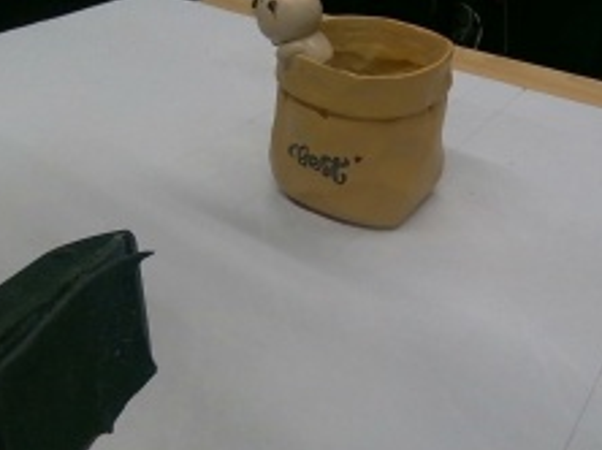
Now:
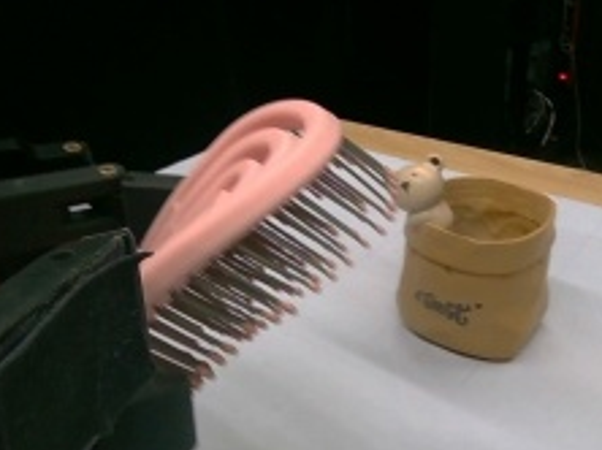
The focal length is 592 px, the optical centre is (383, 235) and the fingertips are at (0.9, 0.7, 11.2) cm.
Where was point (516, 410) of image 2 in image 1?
[395, 279]
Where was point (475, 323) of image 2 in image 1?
[355, 182]
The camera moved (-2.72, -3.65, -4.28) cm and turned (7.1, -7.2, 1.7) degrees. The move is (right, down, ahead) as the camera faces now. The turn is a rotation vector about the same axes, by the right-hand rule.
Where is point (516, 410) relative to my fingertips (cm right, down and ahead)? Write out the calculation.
In image 1: (395, 279)
Lens distortion: small
Corrected for the turn = (395, 279) rotated by (-7.1, 7.2, -1.7) degrees = (473, 353)
Shift in y = 353 - 410 = -57 px
Pixels from centre = 353 - 235 = 118 px
Depth = (focal length * move down - pixels from centre * move ahead) / shift = (592 * (-3.65) - 118 * (-4.28)) / (-57) = (-2160.8 - (-505.04)) / (-57) = -1655.76 / (-57) = 29.0 cm
Right of the camera = (x - centre x) * depth / focal length = (516 - 383) * 29.0 / 592 = 6.5 cm
Down from the camera = (y - centre y) * depth / focal length = (410 - 235) * 29.0 / 592 = 8.6 cm
From the fingertips = (right, down, depth) - fingertips = (6.5, 8.6, 29.0) - (0.9, 0.7, 11.2) = (5.6, 7.9, 17.8) cm
Between the fingers? no
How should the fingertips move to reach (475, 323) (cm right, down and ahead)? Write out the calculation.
In image 1: (355, 182)
Lens distortion: small
Corrected for the turn = (355, 182) rotated by (-7.1, 7.2, -1.7) degrees = (429, 255)
Shift in y = 255 - 323 = -68 px
Pixels from centre = 255 - 235 = 20 px
Depth = (focal length * move down - pixels from centre * move ahead) / shift = (592 * (-3.65) - 20 * (-4.28)) / (-68) = (-2160.8 - (-85.6)) / (-68) = -2075.2 / (-68) = 30.5 cm
Right of the camera = (x - centre x) * depth / focal length = (475 - 383) * 30.5 / 592 = 4.7 cm
Down from the camera = (y - centre y) * depth / focal length = (323 - 235) * 30.5 / 592 = 4.5 cm
From the fingertips = (right, down, depth) - fingertips = (4.7, 4.5, 30.5) - (0.9, 0.7, 11.2) = (3.8, 3.8, 19.3) cm
Between the fingers? no
